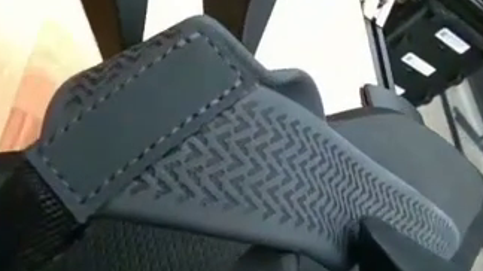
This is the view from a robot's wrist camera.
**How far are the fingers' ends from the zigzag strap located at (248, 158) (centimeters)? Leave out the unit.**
3.5

